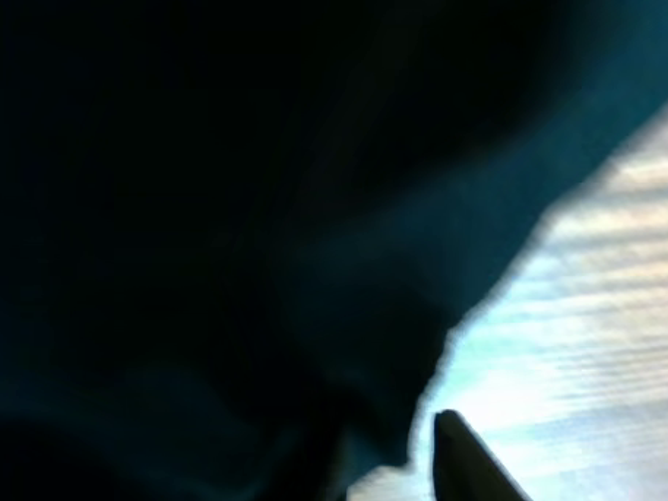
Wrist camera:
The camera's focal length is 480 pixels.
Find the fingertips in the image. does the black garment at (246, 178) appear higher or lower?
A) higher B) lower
A)
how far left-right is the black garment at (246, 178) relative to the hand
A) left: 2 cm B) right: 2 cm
A)
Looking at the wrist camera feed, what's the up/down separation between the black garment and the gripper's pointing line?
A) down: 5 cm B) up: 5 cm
B)
